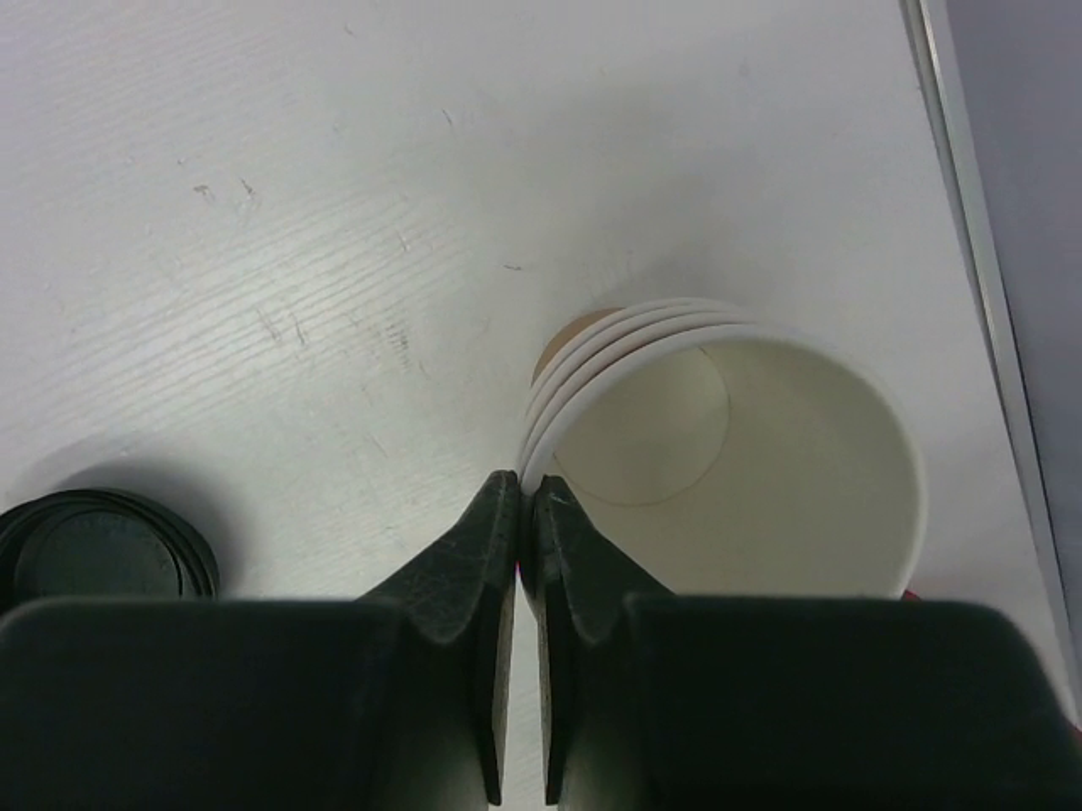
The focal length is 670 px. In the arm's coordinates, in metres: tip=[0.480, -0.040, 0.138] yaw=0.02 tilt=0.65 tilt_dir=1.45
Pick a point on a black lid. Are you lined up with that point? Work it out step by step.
Black lid: pixel (73, 541)
Where the gripper would land if lowered vertically: (495, 379)
Offset right in the picture ≈ -0.166 m
Offset up in the picture ≈ -0.061 m
Picture right, in the arm's axes = (cos(yaw), sin(yaw)) = (cos(0.02), sin(0.02)) = (1.000, 0.020)
Picture up, in the arm's axes = (-sin(yaw), cos(yaw)) = (-0.020, 1.000)
Move = offset right · picture right + offset up · picture up = -0.166 · (1.000, 0.020) + (-0.061) · (-0.020, 1.000) = (-0.165, -0.064) m
Goal = tip + move = (0.480, -0.040) + (-0.165, -0.064) = (0.315, -0.104) m
Length of the move = √((-0.165)² + (-0.064)²) = 0.177 m
Lined up (within 0.02 m)? 0.177 ≥ 0.02, so no
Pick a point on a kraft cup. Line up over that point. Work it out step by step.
Kraft cup: pixel (737, 455)
Where the gripper would land if lowered vertically: (495, 379)
Offset right in the picture ≈ 0.071 m
Offset up in the picture ≈ -0.009 m
Picture right, in the arm's axes = (cos(yaw), sin(yaw)) = (cos(0.02), sin(0.02)) = (1.000, 0.020)
Picture up, in the arm's axes = (-sin(yaw), cos(yaw)) = (-0.020, 1.000)
Move = offset right · picture right + offset up · picture up = 0.071 · (1.000, 0.020) + (-0.009) · (-0.020, 1.000) = (0.071, -0.008) m
Goal = tip + move = (0.480, -0.040) + (0.071, -0.008) = (0.551, -0.048) m
Length of the move = √(0.071² + (-0.008)²) = 0.071 m
Lined up before moving (within 0.02 m)? 0.071 ≥ 0.02, so no
